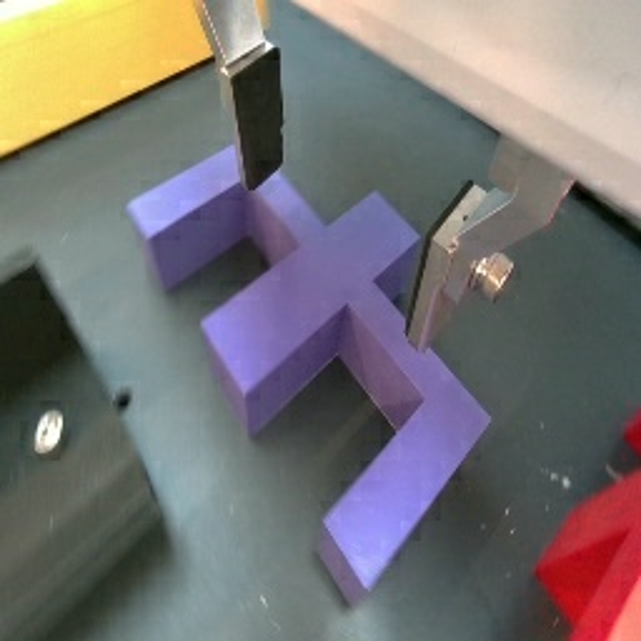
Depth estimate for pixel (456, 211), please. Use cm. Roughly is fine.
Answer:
11 cm
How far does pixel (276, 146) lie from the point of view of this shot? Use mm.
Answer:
163 mm
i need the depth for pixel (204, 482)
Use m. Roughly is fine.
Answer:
0.16 m
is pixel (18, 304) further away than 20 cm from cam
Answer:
No
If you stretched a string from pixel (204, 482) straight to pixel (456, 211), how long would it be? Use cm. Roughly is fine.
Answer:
12 cm
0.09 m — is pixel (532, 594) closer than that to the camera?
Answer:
No
